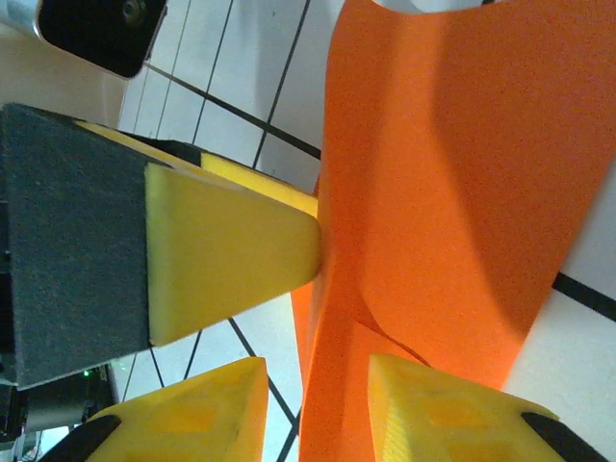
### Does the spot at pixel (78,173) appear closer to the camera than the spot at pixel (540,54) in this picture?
Yes

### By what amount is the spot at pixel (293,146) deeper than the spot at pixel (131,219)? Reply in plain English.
0.108 m more distance.

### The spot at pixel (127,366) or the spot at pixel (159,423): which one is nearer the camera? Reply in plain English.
Pretty sure it's the spot at pixel (159,423).

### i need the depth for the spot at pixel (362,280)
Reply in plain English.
Estimated at 0.129 m.

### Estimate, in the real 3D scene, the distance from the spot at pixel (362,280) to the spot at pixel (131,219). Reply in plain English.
Around 0.081 m.

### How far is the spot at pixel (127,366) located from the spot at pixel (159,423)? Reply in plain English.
I'd say 0.335 m.

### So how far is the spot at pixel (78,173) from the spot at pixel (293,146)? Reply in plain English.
It's about 0.118 m.

